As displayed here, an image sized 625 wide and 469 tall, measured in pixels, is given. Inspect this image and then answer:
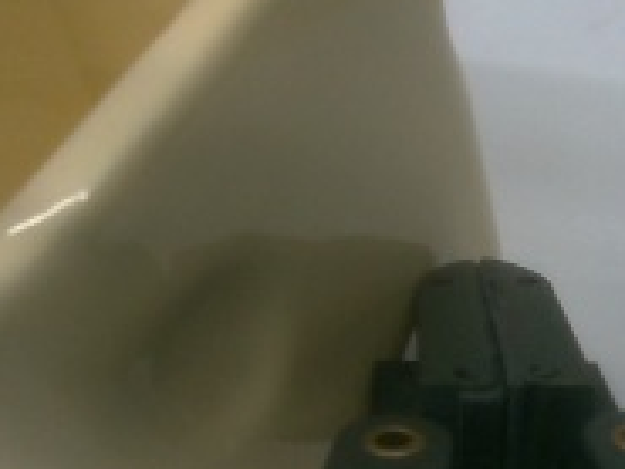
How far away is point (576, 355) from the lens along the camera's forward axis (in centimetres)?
7.9

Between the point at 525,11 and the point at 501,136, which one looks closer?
the point at 501,136

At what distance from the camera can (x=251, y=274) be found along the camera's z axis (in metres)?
0.086

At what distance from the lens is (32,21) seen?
6.66 inches

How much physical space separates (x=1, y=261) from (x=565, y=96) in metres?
0.171

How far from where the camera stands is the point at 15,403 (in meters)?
0.073

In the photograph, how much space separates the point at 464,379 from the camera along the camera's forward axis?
0.077 m

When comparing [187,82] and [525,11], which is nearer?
[187,82]

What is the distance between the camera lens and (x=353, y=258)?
96mm

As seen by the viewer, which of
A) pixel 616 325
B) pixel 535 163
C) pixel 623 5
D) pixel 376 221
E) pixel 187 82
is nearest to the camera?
pixel 187 82

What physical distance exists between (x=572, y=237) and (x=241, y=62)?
120 mm

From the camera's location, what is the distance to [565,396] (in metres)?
0.074

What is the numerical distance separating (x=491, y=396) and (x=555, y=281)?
3.90 inches

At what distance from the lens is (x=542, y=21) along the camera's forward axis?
224mm

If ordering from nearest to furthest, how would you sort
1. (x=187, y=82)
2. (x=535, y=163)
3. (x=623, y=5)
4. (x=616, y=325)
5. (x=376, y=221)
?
(x=187, y=82) → (x=376, y=221) → (x=616, y=325) → (x=535, y=163) → (x=623, y=5)

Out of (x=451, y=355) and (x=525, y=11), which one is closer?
(x=451, y=355)

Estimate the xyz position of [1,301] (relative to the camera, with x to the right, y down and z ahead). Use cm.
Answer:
(-2.6, 0.6, 6.7)

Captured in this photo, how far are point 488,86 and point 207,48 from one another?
6.13 inches

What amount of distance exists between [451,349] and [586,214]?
0.347 feet

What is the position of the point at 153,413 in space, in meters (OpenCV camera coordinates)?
(-0.017, 0.020, 0.083)

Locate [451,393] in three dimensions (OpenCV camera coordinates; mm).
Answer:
(15, 17, 76)

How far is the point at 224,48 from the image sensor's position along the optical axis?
74 millimetres

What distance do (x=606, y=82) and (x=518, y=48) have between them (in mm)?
32
